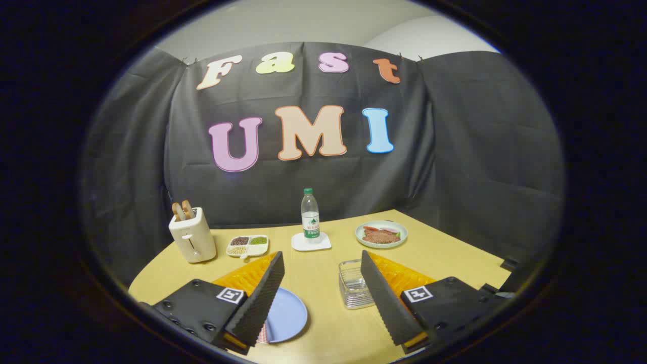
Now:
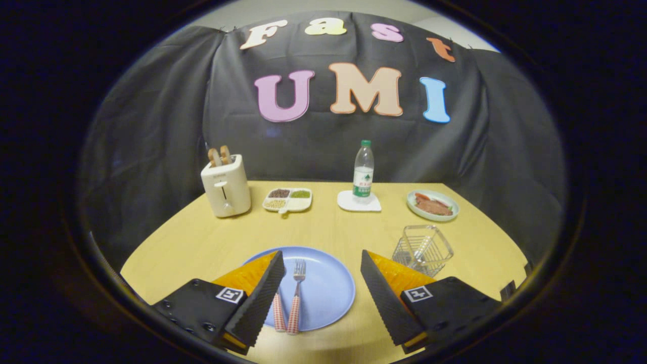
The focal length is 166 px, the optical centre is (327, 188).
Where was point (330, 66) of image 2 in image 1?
[276, 112]
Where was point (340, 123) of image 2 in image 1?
[289, 168]
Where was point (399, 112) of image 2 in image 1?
[343, 150]
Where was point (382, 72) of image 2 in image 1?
[325, 111]
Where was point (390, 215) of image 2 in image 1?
[340, 250]
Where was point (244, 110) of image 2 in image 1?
[200, 160]
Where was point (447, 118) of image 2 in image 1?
[390, 147]
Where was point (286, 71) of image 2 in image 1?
[237, 117]
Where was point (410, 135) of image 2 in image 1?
[356, 170]
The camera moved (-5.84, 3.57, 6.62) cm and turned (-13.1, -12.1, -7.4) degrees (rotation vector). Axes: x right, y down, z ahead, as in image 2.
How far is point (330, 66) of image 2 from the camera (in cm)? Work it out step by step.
In image 1: (276, 112)
Lens distortion: too large to triangulate
Depth ≈ 55.9 cm
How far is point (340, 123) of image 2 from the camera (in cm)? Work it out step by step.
In image 1: (289, 168)
Lens distortion: too large to triangulate
Depth ≈ 68.2 cm
